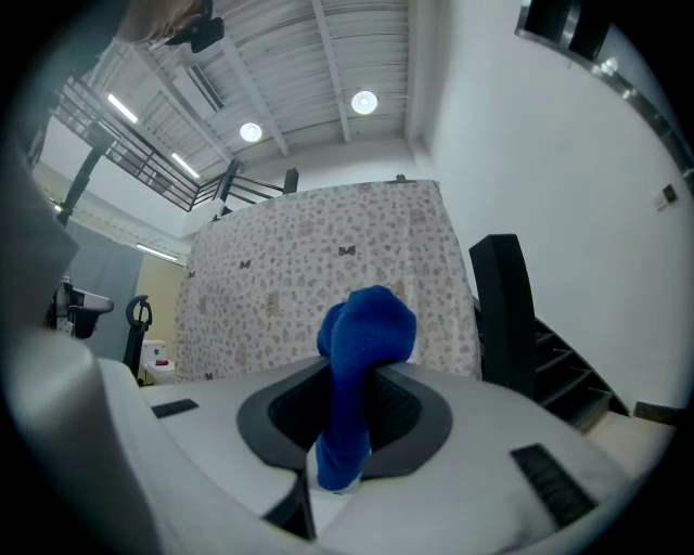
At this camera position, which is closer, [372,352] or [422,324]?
[372,352]

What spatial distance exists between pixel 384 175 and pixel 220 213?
3286 millimetres

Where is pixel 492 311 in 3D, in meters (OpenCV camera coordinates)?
(0.540, 0.133, 0.494)

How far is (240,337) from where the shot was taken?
0.74 m

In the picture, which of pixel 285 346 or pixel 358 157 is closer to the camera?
pixel 285 346

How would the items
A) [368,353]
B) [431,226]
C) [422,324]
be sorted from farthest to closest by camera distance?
[431,226] > [422,324] > [368,353]

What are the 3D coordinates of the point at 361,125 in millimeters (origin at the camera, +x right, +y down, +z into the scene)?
(312, -3794, 3243)

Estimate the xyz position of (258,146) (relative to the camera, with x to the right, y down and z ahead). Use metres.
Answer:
(-2.395, -3.434, 3.346)

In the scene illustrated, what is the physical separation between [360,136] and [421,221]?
4422 mm

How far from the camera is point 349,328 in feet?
0.30

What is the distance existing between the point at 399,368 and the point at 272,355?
0.79 metres

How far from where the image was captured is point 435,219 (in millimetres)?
768

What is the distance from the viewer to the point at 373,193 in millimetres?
847

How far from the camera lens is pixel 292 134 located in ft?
10.80

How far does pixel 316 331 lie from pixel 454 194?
2945 millimetres

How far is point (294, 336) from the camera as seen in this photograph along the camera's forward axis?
703 mm

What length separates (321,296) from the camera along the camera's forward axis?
735mm

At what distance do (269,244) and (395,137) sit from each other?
15.485 feet

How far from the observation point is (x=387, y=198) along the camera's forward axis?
82.9cm

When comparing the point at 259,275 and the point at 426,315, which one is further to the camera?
the point at 259,275

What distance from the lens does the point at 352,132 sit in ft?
11.33

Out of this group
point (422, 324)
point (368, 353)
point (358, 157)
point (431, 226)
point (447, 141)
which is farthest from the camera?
point (358, 157)

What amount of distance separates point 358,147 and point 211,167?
404.7 centimetres
